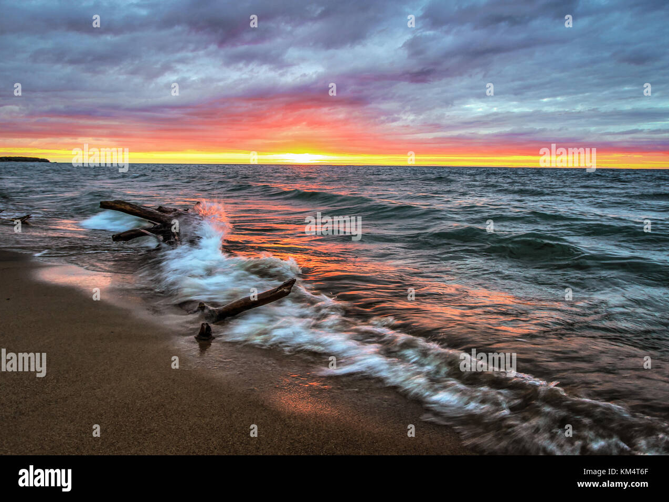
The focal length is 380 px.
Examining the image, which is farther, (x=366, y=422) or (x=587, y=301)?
(x=587, y=301)

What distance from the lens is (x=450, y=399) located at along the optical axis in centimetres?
322

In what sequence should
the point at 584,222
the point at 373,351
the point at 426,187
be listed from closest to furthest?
the point at 373,351 → the point at 584,222 → the point at 426,187

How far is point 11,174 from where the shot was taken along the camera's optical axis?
44.4m

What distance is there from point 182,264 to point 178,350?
3620 mm

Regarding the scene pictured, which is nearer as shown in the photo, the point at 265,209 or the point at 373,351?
the point at 373,351

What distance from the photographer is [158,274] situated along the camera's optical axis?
21.7ft

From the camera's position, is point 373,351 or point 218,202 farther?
point 218,202

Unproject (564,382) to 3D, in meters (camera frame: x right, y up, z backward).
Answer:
(2.14, -1.22, -3.53)

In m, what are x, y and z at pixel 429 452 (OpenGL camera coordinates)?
(0.65, -1.36, -2.57)

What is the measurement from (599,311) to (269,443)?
5.33 m

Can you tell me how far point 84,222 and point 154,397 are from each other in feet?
39.9

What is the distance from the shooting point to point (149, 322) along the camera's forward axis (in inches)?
178

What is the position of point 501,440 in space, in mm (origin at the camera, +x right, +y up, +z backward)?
(1194, -1357, -2721)

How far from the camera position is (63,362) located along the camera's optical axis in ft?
11.1

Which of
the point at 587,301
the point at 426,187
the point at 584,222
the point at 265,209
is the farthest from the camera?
the point at 426,187

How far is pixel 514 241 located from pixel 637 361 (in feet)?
21.7

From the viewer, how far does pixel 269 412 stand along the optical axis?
286 cm

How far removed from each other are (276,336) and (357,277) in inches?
116

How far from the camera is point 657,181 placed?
4469 cm

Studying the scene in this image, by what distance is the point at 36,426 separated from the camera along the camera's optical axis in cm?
250

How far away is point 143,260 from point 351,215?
1046cm

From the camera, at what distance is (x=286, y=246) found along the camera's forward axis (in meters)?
9.96
